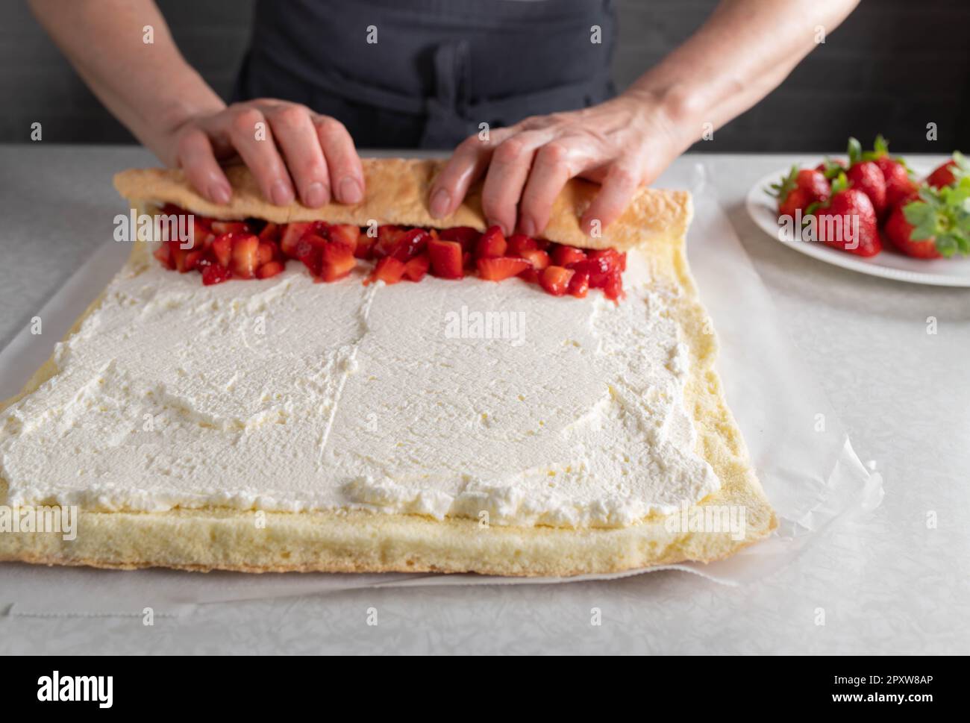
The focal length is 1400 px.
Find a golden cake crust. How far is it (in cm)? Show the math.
Position in the image: (410, 205)
Opposite edges: (115, 186), (689, 220)
Size in the image = √((689 − 115)² + (220 − 186)²) = 575 px
Actual size ≈ 36.5 cm
Depth = focal length × actual size / size in the image = 1400 × 36.5 / 575 = 88.9 cm
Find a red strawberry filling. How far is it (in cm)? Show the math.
Position in the image: (391, 255)
Opposite edges: (162, 244), (624, 267)
Size in the image = √((624 − 162)² + (267 − 244)²) = 463 px
Actual size ≈ 28.8 cm
Depth = focal length × actual size / size in the image = 1400 × 28.8 / 463 = 87.1 cm
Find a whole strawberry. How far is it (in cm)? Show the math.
Position in the image: (848, 220)
Opposite edges: (831, 186), (866, 255)
Size in the image = √((866 − 831)² + (255 − 186)²) = 77 px
Actual size ≈ 5.2 cm
Depth = focal length × actual size / size in the image = 1400 × 5.2 / 77 = 94.5 cm
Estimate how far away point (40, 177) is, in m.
1.07
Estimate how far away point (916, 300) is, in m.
0.92
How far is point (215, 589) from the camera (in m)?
0.69
